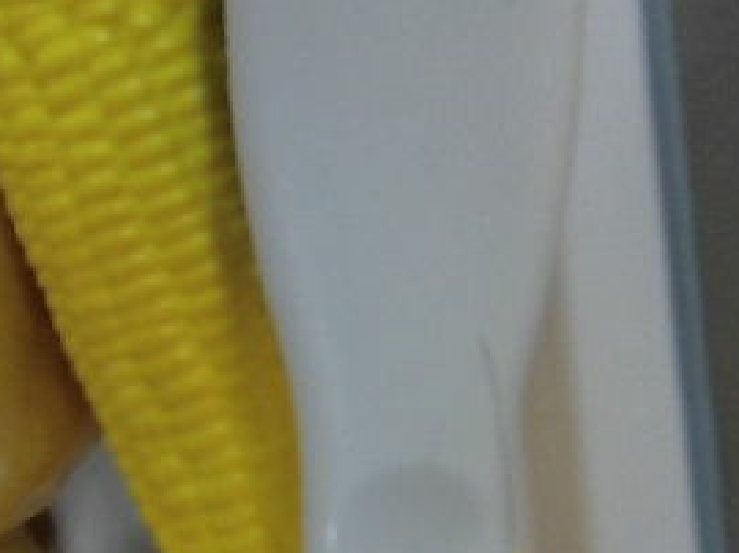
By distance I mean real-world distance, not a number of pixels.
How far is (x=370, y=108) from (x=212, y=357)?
0.169ft

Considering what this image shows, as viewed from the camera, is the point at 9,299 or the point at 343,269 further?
the point at 9,299

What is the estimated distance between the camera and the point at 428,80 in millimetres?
132

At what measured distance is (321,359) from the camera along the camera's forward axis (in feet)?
0.444

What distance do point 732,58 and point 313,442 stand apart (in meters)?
0.107

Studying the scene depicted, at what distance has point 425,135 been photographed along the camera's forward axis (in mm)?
133

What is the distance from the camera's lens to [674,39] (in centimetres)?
20.5

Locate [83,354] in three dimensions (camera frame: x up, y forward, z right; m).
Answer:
(-0.011, 0.176, -0.040)

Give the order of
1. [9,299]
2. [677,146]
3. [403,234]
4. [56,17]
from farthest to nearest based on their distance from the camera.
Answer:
[677,146] > [9,299] > [56,17] > [403,234]

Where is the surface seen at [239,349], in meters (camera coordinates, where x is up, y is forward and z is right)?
(-0.010, 0.169, -0.017)

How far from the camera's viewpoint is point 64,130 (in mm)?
166

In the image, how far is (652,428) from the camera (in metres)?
0.206

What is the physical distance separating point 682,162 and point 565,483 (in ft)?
0.180

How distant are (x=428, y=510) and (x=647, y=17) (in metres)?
0.103

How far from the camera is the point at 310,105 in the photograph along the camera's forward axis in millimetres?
134

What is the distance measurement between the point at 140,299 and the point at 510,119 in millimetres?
60

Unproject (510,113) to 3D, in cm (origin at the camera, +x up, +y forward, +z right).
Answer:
(1.7, 13.4, 1.5)

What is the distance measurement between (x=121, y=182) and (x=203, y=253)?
1.4 cm

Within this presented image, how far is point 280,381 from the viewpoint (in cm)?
17.0

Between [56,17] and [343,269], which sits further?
[56,17]

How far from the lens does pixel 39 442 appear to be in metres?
0.190

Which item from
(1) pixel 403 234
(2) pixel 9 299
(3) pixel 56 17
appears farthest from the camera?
(2) pixel 9 299

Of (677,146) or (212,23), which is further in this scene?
(677,146)
